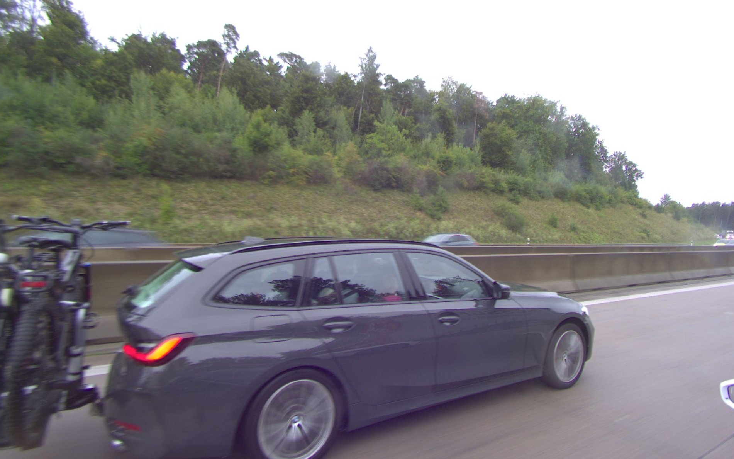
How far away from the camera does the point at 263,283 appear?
2.48 m

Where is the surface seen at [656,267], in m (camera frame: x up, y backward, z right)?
(-1.26, -13.13, 10.09)

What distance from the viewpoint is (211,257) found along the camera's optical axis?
237 centimetres

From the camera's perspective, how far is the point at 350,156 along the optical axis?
41.4 meters

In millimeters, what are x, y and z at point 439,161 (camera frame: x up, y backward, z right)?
(8454, -49255, 9413)

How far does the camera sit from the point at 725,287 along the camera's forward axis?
11196 millimetres

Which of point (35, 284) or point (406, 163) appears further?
point (406, 163)

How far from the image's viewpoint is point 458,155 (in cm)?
6895

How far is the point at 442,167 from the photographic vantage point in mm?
49983

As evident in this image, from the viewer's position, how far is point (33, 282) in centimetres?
224

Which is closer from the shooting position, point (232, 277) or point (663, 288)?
point (232, 277)

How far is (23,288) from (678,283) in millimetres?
15593

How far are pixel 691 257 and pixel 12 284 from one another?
19.6m

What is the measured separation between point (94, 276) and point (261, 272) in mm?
861

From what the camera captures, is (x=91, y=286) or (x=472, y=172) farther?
(x=472, y=172)

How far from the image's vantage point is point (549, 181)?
6688cm

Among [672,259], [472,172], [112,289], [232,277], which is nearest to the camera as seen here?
[112,289]

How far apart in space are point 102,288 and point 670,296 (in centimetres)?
1153

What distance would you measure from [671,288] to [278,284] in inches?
482

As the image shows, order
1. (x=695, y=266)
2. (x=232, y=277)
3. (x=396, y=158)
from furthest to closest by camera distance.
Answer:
1. (x=396, y=158)
2. (x=695, y=266)
3. (x=232, y=277)

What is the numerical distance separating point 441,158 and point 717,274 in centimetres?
3662

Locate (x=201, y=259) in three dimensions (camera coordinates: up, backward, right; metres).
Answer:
(-0.18, -2.37, -1.03)

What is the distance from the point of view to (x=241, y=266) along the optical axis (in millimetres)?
2411
